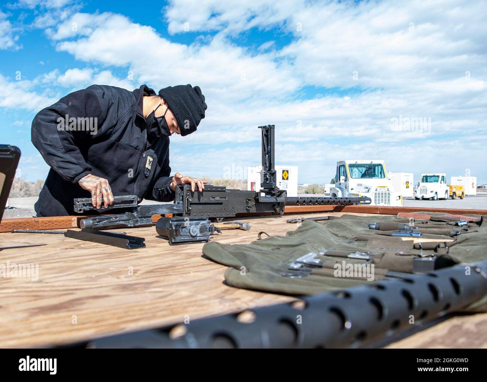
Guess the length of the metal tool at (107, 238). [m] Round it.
0.3 meters
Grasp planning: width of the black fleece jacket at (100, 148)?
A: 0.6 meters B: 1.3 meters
A
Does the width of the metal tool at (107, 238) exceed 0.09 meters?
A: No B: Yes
A
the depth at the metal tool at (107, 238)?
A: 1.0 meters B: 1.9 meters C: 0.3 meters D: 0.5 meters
B
